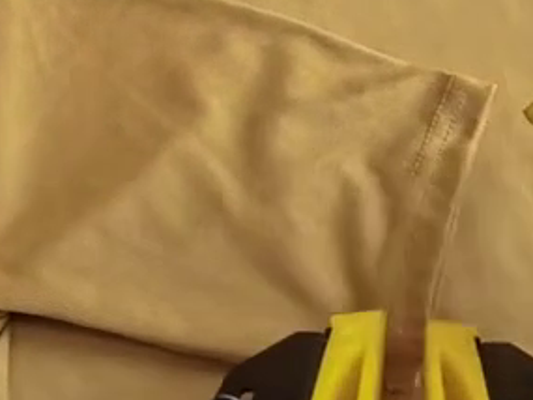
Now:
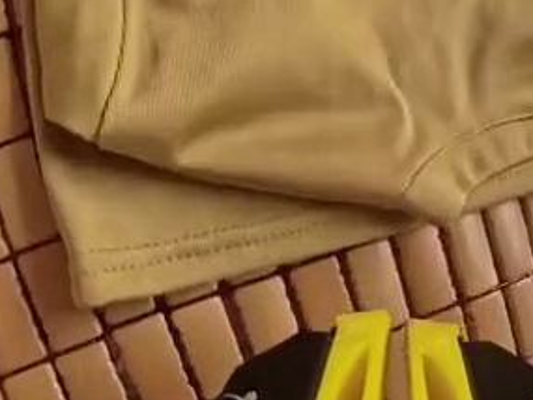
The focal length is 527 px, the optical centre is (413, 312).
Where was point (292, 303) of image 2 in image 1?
out of view
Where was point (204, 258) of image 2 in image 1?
out of view
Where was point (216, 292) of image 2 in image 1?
out of view
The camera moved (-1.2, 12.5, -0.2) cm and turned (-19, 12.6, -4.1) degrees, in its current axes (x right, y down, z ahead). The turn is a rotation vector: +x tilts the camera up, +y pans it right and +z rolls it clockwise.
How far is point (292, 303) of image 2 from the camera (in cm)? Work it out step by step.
In image 1: out of view, so can't triangulate
Depth by eye ≈ 21.8 cm
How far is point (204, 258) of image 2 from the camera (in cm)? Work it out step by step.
In image 1: out of view, so can't triangulate
Depth by eye ≈ 19.8 cm
